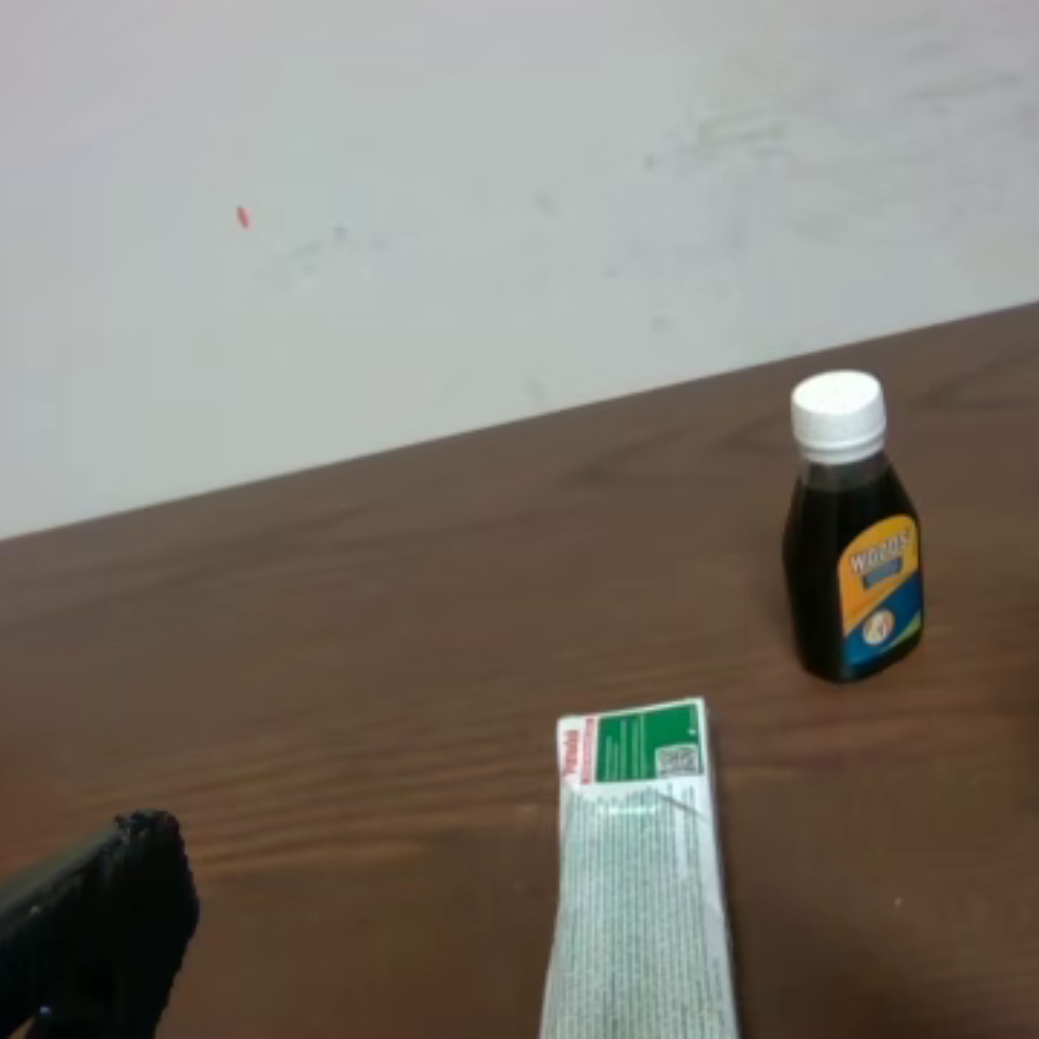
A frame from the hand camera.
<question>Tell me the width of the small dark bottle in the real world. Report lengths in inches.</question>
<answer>1.8 inches</answer>
